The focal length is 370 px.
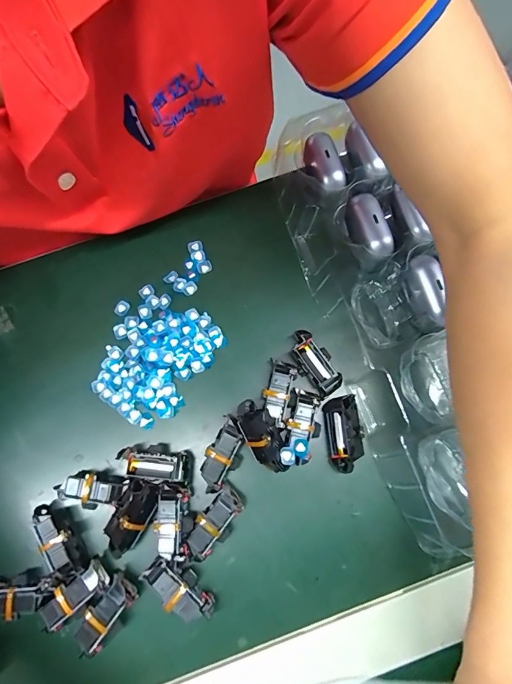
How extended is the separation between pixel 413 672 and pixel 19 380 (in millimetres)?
363

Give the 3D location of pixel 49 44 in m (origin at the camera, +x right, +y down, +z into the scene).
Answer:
(-0.085, -0.122, 0.152)

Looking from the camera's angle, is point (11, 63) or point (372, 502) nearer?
point (11, 63)

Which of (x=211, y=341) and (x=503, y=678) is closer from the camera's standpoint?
(x=503, y=678)

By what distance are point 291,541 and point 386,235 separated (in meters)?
0.247

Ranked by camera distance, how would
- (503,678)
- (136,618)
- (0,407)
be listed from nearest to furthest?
(503,678) → (136,618) → (0,407)

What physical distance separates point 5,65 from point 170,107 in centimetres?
8.2

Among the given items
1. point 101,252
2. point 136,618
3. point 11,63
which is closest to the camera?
point 11,63

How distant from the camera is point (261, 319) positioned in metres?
0.316

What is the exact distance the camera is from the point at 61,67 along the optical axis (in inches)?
6.20

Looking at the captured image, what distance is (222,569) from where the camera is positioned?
27.4 cm

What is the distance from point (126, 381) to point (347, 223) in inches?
8.83

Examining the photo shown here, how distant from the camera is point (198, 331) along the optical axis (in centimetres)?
31.0

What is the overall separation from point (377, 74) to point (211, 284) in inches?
7.65

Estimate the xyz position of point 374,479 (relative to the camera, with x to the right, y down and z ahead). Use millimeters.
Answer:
(90, 105, 284)

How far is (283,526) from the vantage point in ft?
0.934

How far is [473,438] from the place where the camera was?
208 mm

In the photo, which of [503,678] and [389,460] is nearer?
[503,678]

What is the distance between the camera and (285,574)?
0.274m

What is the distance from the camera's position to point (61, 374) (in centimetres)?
31.6

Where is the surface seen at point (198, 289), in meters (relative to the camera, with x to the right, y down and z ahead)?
(-0.049, -0.045, 0.319)

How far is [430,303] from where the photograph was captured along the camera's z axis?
0.286 m

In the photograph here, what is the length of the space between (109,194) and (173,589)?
0.935ft
